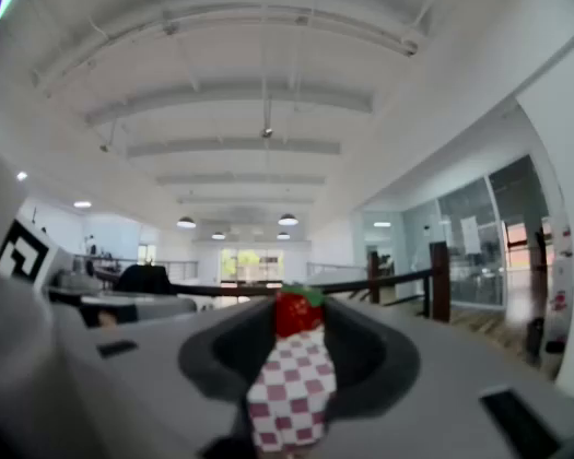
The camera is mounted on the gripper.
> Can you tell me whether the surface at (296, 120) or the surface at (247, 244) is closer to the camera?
the surface at (296, 120)
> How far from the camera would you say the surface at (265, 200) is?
6.31 m
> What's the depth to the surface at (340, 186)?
3.88 m
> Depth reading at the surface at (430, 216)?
3.12 m
